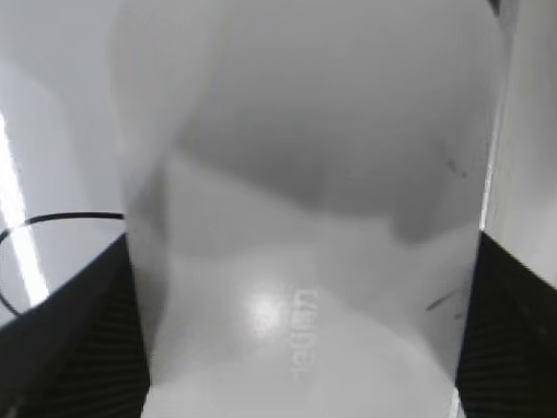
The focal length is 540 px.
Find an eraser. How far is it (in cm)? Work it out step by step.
Location: (304, 169)
Opposite edges: (123, 187), (482, 187)
Apparent size = 482 - 123 = 359 px
Physical size ≈ 6.0 cm
Depth = focal length × physical size / apparent size = 540 × 6.0 / 359 = 9.0 cm
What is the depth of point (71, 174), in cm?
15.9
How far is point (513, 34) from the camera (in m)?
0.147
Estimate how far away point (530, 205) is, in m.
0.171
